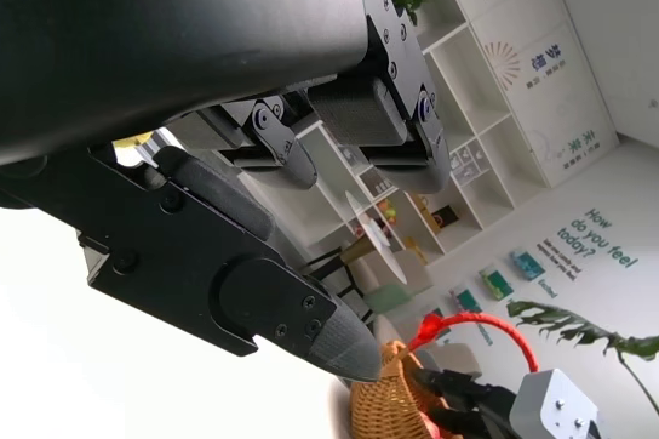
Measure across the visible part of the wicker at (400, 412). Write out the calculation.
Physical size: about 9.8 cm
Opposite edges: (353, 435), (434, 396)
Size in pixels = sqrt((434 - 353)^2 + (435 - 396)^2) = 90 px
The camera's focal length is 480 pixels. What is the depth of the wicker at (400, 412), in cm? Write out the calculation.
Depth = focal length * physical size / size in pixels = 480 * 9.8 / 90 = 52.3 cm
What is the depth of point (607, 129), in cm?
404.0
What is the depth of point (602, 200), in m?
3.69
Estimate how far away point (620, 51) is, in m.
3.40
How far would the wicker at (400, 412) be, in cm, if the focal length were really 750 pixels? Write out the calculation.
Depth = focal length * physical size / size in pixels = 750 * 9.8 / 90 = 81.7 cm
